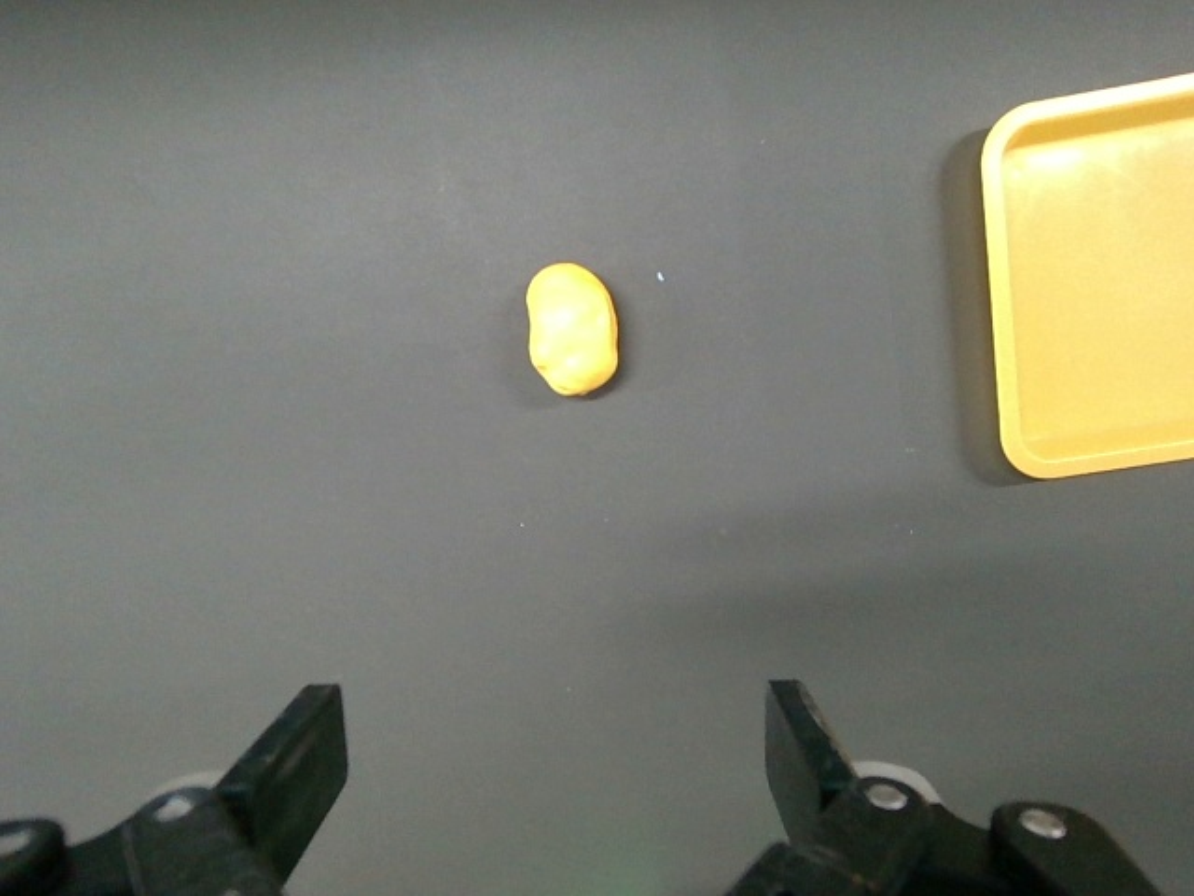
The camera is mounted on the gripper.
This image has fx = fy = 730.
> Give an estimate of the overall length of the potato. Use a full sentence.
The true length of the potato, not its pixel size, is 4 inches.
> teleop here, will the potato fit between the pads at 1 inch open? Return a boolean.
False
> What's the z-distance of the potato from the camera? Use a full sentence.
The distance between the camera and the potato comes out to 20 inches.
